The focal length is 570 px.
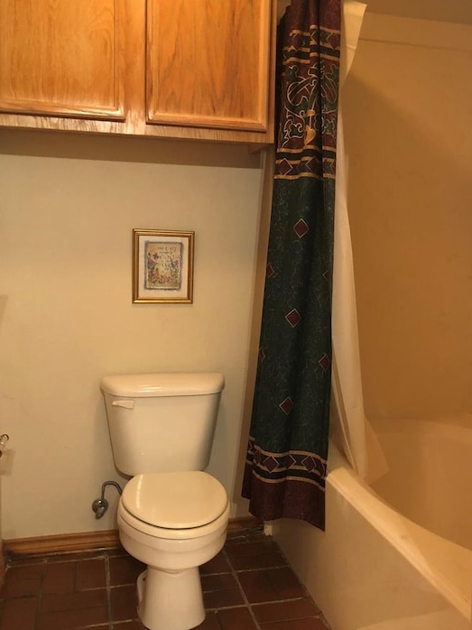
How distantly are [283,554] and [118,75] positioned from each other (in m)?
1.91

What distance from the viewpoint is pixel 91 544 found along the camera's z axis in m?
2.35

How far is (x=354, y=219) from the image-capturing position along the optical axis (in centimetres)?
242

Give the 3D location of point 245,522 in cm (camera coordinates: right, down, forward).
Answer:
(4, 90, 252)

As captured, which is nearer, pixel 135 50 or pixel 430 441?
pixel 135 50

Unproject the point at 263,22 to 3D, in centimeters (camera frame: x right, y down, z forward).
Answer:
(9, -100, 193)

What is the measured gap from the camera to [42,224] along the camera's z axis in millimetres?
2164

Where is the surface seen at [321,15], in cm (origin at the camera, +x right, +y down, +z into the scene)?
(27, -95, 178)

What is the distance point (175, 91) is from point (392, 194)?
3.47 feet

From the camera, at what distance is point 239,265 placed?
7.76ft

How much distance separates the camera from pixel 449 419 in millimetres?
2467

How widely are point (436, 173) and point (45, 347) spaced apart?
180 cm

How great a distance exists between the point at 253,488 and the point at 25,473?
917 mm

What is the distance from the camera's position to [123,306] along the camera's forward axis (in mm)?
2285

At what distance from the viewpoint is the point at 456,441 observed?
2303 millimetres

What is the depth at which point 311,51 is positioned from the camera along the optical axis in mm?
1785

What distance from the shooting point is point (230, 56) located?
1.93 m

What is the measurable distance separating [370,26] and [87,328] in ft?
5.59

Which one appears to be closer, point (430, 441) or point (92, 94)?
point (92, 94)

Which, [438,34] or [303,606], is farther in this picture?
[438,34]

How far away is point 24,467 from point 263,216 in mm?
1369
